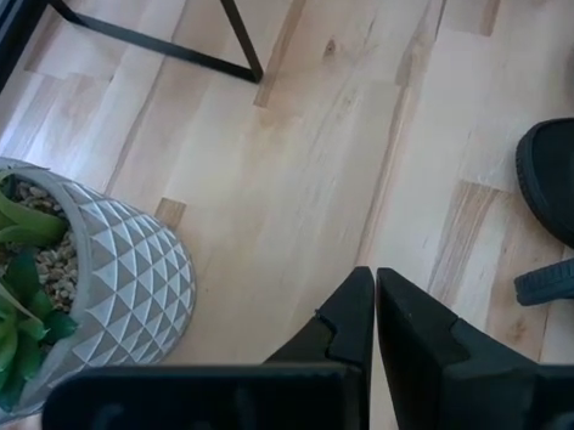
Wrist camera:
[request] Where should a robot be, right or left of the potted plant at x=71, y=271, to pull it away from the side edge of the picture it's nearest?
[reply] Right.
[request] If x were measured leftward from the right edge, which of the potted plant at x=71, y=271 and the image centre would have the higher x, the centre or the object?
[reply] The object.
